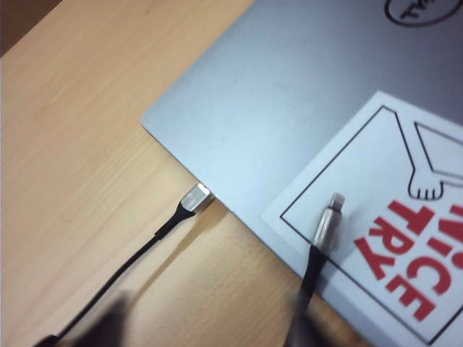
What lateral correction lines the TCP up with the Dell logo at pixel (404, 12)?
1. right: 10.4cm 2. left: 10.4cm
1. right: 10.4cm
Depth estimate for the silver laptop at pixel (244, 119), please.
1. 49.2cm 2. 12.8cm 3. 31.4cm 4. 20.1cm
4. 20.1cm
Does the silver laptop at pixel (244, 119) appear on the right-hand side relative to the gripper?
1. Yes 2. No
1. Yes
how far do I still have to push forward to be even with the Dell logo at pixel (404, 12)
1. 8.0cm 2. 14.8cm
2. 14.8cm
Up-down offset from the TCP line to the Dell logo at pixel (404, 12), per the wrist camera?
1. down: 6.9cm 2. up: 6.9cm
2. up: 6.9cm
